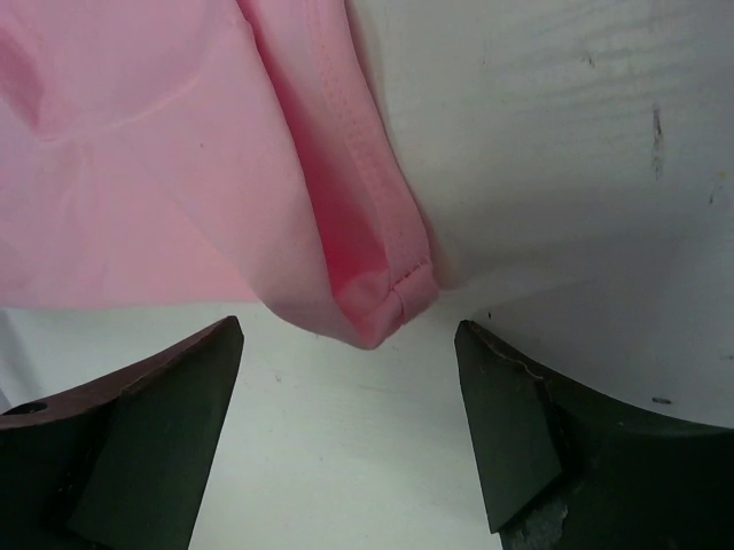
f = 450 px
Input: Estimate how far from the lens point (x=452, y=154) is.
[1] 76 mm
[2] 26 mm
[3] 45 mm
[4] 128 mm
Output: 4
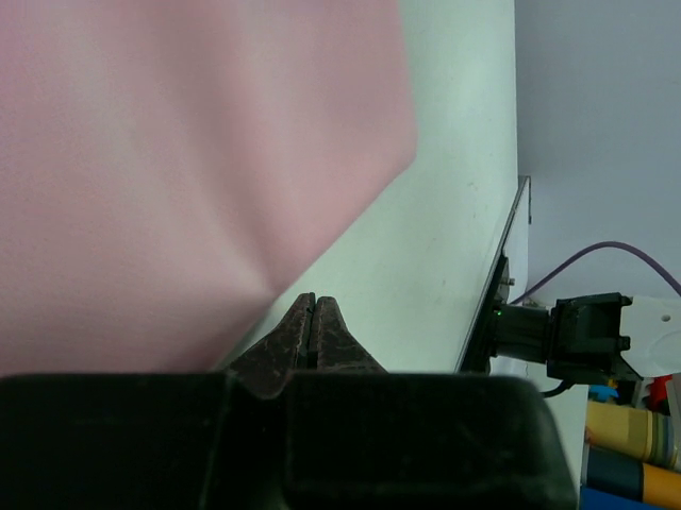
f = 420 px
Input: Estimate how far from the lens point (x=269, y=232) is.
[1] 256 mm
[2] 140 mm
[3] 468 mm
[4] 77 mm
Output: 2
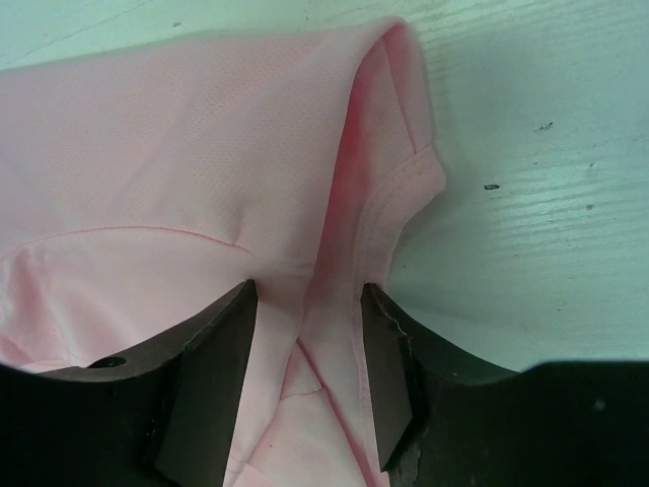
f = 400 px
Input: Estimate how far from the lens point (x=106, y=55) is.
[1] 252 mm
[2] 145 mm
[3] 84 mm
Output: 2
